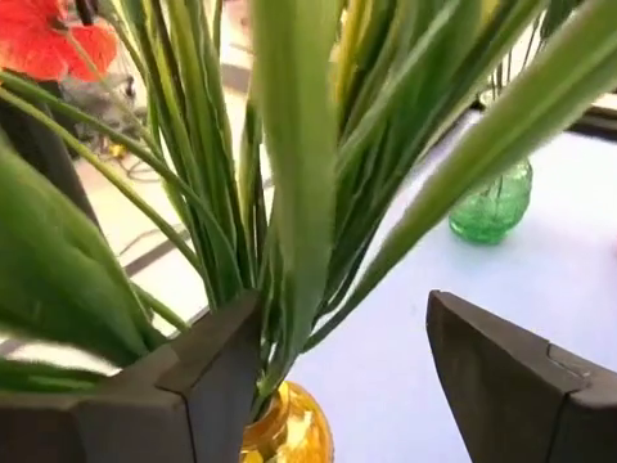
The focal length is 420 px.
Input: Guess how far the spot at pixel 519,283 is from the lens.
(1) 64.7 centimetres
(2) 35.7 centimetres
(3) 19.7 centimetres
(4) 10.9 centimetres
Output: (2) 35.7 centimetres
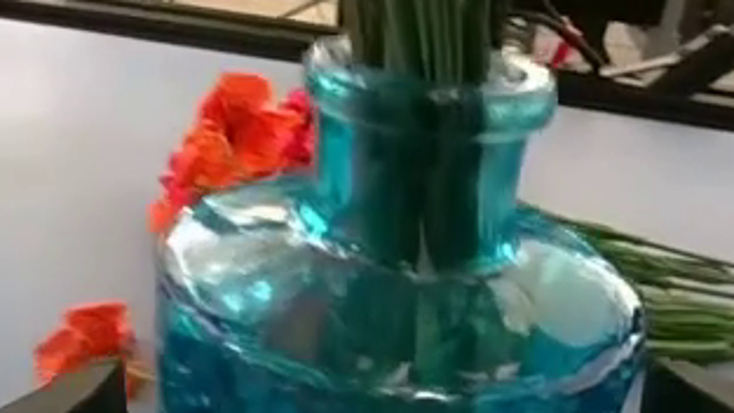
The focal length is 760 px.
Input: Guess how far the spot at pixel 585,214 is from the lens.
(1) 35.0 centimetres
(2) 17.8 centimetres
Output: (1) 35.0 centimetres
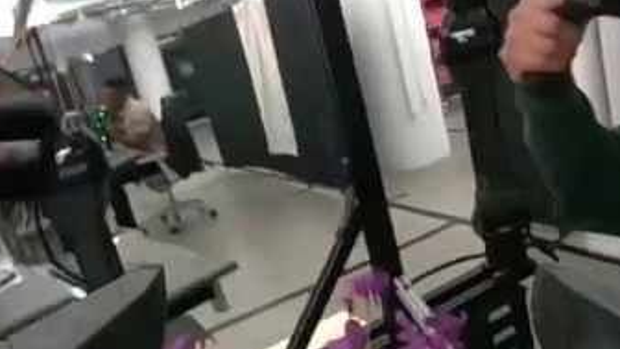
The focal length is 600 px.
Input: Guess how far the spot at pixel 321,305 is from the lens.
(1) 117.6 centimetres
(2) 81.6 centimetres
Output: (2) 81.6 centimetres
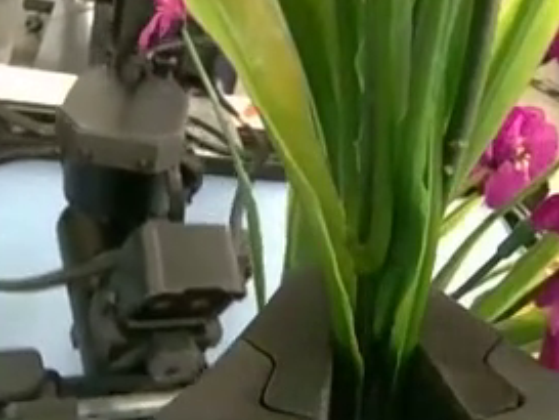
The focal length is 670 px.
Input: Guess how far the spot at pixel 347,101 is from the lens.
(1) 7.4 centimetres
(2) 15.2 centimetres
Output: (1) 7.4 centimetres
